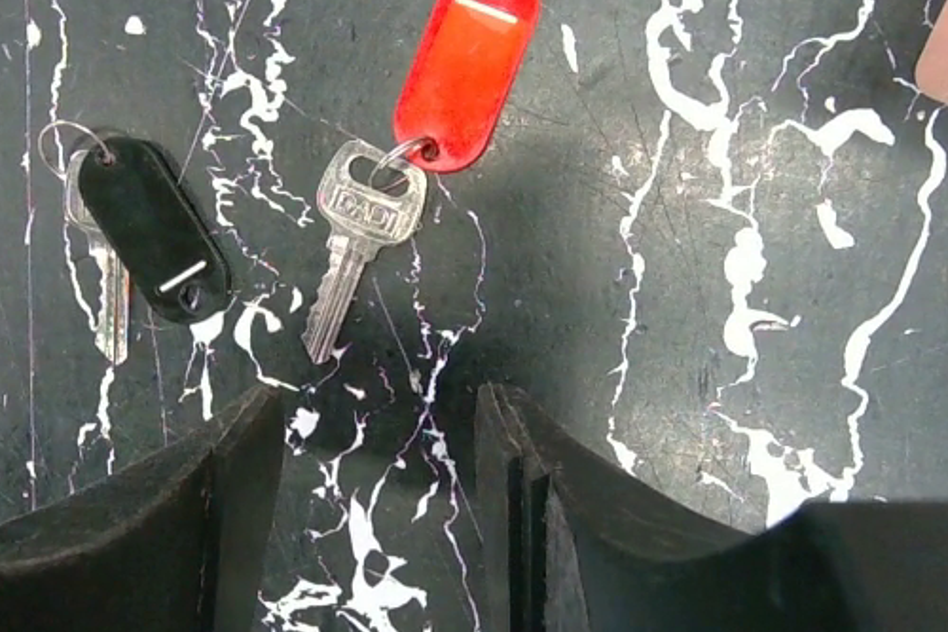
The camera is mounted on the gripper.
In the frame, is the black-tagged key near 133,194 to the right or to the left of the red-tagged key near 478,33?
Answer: Left.
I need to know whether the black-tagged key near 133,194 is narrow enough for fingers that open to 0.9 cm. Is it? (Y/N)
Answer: N.
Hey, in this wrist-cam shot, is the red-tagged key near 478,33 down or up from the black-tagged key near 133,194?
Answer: Up.
